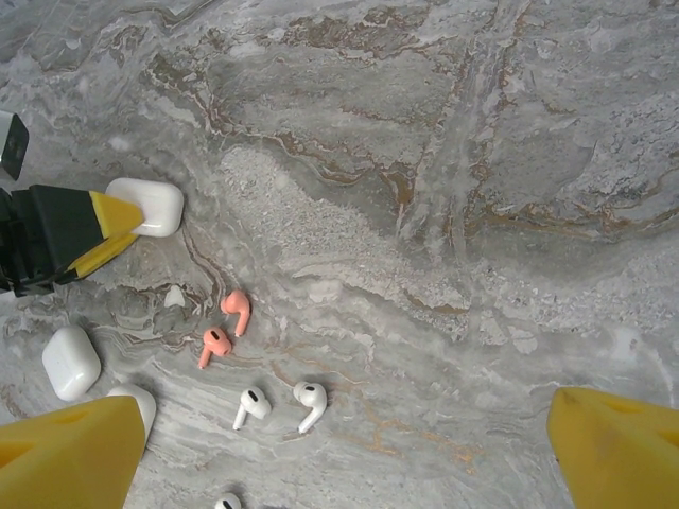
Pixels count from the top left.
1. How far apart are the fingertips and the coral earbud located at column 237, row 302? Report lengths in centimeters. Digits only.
21.2
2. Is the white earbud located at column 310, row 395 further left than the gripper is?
yes
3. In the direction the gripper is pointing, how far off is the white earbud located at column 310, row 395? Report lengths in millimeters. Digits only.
121
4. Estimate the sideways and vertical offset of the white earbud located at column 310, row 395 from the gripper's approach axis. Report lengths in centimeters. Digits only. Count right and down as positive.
(-2.1, 11.6)
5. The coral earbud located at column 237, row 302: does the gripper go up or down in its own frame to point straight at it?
down
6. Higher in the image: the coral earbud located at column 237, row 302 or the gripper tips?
the coral earbud located at column 237, row 302
